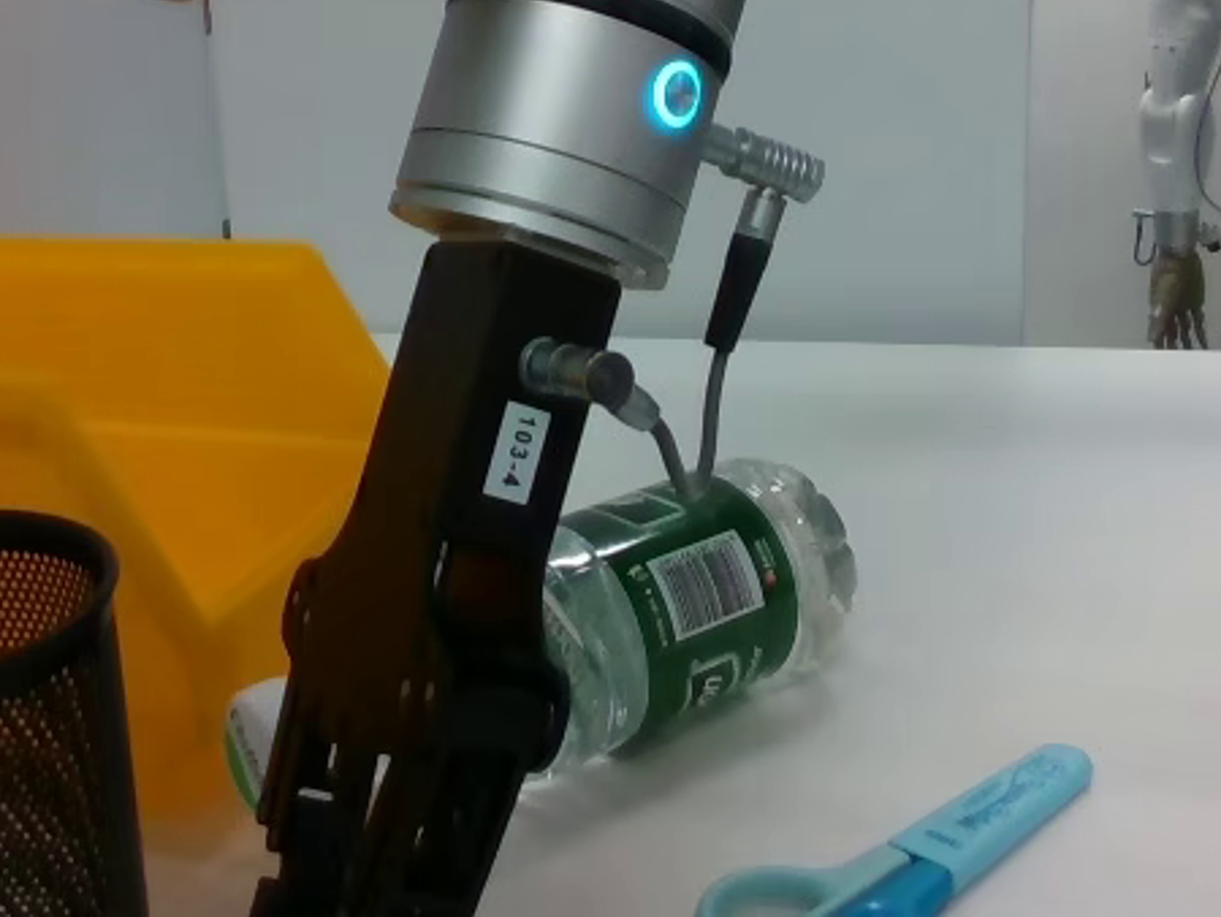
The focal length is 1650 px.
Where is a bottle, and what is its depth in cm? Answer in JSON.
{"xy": [679, 603], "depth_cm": 42.0}
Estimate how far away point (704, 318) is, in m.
0.819
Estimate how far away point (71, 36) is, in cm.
73.3
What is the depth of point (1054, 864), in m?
0.378
